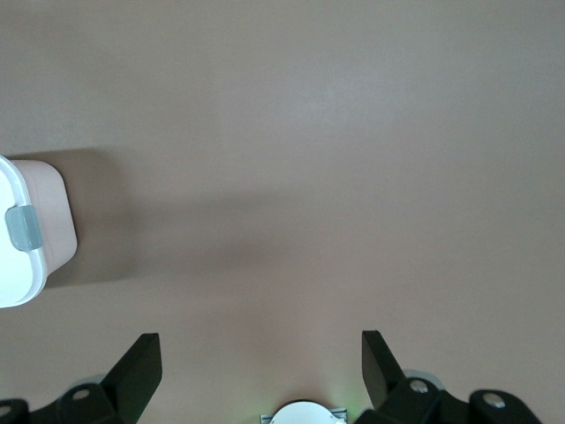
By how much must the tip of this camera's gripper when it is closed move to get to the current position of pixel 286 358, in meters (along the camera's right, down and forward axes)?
(0.014, 0.238, 0.538)

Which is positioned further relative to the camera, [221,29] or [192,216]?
[192,216]

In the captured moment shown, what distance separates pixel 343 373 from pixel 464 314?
0.272m

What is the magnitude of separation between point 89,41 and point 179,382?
26.47 inches

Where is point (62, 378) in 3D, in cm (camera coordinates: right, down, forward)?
(-46.9, 34.8, 71.3)

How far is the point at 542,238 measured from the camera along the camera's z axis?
2.122ft

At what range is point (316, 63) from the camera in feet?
1.914

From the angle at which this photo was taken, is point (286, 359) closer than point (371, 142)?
No

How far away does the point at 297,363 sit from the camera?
0.704 m

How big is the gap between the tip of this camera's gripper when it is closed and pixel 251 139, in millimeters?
488

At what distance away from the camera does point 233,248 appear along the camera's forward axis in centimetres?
65.3

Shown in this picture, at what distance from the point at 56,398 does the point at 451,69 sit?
101.8 centimetres

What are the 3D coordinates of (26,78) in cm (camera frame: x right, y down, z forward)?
(-45.0, -23.5, 58.9)

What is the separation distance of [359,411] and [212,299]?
400mm

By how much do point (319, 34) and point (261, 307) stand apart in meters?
0.512

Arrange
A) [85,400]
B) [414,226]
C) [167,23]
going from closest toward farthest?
1. [85,400]
2. [167,23]
3. [414,226]

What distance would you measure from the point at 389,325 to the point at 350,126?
1.309ft

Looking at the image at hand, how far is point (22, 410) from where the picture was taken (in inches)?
3.85

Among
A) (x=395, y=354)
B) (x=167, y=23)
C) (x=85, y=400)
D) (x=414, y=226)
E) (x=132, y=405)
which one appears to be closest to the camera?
(x=85, y=400)

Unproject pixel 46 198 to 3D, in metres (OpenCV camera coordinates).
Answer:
(-0.385, -0.025, 0.547)

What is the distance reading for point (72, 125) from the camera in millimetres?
606

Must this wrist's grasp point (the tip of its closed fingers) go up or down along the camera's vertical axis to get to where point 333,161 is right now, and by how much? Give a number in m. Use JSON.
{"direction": "up", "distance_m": 0.154}

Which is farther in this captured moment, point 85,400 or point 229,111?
point 229,111

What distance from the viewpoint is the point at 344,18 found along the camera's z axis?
56.9 centimetres

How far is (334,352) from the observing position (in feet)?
2.293

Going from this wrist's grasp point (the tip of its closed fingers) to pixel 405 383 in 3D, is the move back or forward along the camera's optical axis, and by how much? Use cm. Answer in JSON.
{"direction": "back", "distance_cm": 5.7}

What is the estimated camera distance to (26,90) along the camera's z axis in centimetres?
59.3
